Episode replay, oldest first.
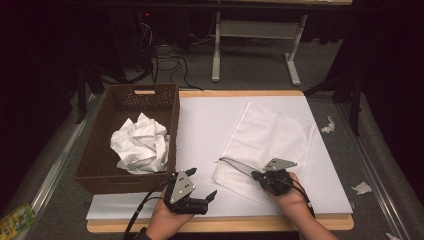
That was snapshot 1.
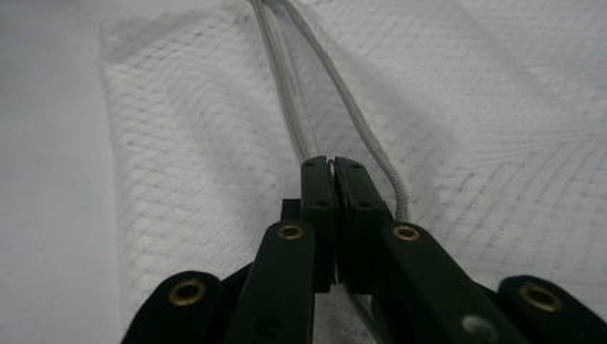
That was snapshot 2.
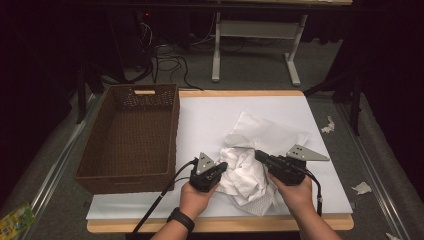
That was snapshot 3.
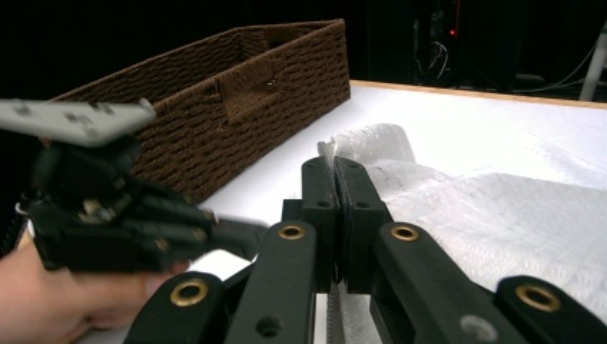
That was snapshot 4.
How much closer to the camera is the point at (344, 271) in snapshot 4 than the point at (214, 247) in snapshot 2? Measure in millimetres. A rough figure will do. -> 23
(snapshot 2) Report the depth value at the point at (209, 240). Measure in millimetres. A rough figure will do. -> 110
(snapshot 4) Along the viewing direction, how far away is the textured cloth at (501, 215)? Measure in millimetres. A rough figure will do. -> 243
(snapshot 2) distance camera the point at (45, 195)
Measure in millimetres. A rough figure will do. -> 121
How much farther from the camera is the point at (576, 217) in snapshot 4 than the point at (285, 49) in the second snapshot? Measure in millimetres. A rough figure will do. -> 78
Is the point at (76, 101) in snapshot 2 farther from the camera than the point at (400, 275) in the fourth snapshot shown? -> yes
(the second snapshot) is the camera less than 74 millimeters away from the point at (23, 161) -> no
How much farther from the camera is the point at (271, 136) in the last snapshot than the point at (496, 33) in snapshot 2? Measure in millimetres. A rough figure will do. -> 250
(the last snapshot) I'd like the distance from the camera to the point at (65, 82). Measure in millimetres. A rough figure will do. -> 886
